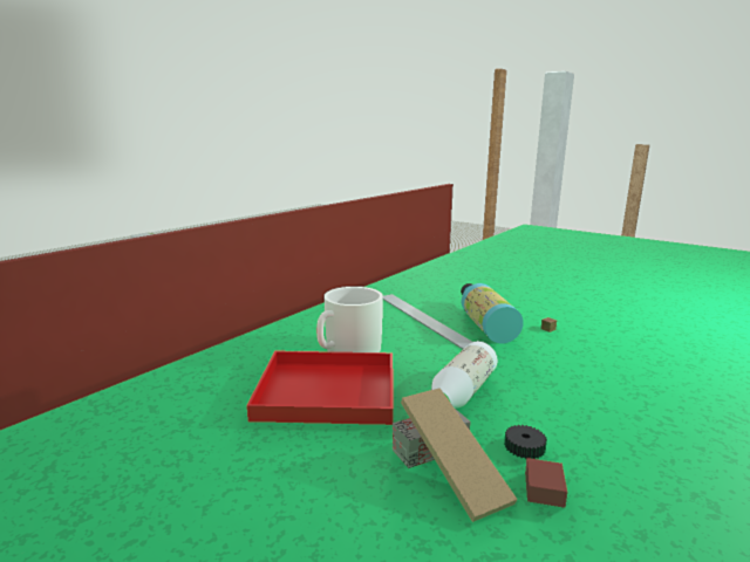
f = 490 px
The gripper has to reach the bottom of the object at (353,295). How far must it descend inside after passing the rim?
8.1 cm
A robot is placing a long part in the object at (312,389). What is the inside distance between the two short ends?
16.5 cm
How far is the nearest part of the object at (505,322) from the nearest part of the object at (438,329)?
2.2 cm
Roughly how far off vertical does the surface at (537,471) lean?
90 degrees
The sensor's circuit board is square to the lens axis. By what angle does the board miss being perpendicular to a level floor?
17 degrees
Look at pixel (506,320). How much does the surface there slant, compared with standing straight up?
0 degrees
